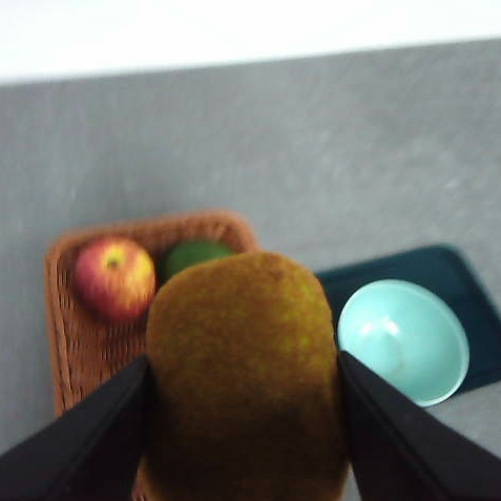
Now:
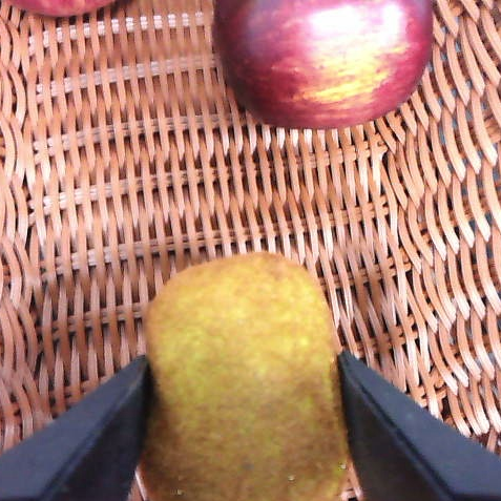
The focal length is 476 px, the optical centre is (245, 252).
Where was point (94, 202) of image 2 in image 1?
hidden
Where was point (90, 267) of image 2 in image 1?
hidden
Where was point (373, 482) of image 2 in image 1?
on the gripper
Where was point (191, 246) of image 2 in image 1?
hidden
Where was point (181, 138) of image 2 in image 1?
hidden
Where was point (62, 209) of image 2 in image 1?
hidden
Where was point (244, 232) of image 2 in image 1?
hidden
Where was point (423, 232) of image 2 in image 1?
hidden
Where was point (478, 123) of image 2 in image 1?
hidden
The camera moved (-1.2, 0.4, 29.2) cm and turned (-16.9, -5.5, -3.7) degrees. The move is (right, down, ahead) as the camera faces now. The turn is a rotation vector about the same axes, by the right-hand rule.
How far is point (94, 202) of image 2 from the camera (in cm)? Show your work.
Match in image 1: hidden, so can't triangulate
Depth ≈ 17.0 cm
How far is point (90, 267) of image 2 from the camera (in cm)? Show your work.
Match in image 1: hidden, so can't triangulate
Depth ≈ 16.4 cm
